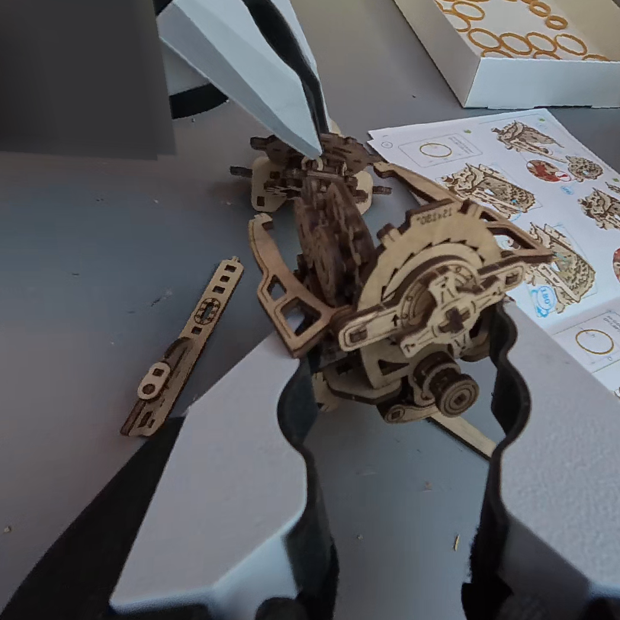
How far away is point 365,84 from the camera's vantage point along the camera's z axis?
31.6 cm

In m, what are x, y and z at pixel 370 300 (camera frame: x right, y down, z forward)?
(0.015, -0.002, 0.112)

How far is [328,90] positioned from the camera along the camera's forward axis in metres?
0.308

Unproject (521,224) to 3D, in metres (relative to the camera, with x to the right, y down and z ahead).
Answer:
(0.109, -0.044, 0.230)

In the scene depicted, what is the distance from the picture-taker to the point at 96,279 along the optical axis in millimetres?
215

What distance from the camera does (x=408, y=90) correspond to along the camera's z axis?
0.317m

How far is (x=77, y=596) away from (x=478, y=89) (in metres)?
0.325

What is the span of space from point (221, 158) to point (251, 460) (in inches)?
8.18

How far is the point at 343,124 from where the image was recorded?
28.9 centimetres

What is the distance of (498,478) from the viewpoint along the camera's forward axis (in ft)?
0.233

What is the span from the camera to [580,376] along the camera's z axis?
9.1 cm

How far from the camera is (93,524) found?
3.03 inches

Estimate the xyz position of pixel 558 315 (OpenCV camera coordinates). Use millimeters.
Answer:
(122, 3, 212)

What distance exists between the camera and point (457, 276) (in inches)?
4.35
